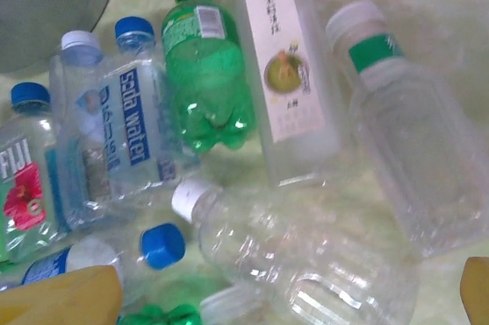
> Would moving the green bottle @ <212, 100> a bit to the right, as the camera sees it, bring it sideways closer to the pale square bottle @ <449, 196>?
yes
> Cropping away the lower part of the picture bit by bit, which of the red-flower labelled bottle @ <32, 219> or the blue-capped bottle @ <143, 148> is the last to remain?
the blue-capped bottle
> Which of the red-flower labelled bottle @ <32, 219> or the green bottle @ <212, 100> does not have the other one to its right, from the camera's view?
the green bottle
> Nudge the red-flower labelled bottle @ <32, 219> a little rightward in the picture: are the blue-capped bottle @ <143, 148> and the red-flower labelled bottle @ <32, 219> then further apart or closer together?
closer together
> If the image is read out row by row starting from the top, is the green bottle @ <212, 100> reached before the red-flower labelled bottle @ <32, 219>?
yes
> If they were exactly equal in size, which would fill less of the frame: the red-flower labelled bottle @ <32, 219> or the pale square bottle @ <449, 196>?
the red-flower labelled bottle
